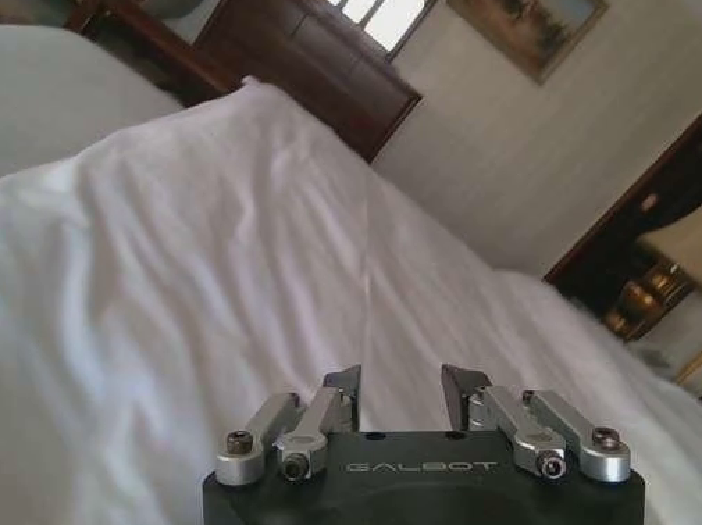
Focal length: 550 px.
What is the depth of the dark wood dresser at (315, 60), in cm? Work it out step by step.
True span: about 114.1 cm
Edge pixels: (222, 0), (403, 117)
Span in the image = sqrt((403 - 222)^2 + (117 - 0)^2) = 216 px
Depth = focal length * true span / span in the image = 550 * 114.1 / 216 = 290.5 cm
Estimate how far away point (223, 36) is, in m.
2.93
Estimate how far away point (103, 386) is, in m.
0.35
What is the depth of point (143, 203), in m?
0.58
